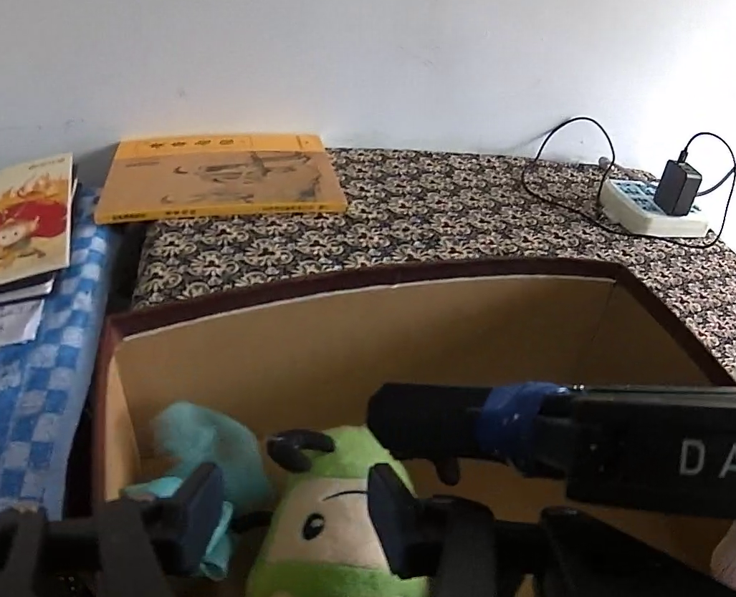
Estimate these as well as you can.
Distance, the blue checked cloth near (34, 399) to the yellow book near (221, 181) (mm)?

308

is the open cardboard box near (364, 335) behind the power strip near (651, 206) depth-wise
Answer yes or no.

No.

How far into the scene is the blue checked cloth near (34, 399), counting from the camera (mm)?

317

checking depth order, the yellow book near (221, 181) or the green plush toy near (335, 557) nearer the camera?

green plush toy

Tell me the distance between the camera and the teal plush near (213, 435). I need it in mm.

236

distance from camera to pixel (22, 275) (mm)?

383

